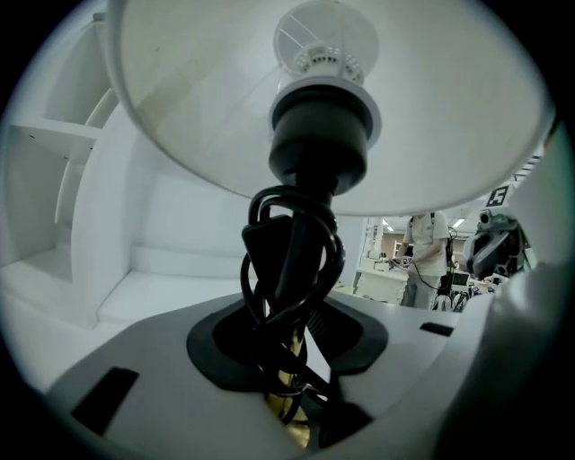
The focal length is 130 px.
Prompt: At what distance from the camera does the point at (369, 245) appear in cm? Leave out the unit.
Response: 123.6

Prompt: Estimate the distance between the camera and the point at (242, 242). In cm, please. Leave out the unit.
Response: 44.4

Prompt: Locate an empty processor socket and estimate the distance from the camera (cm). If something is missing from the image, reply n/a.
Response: n/a

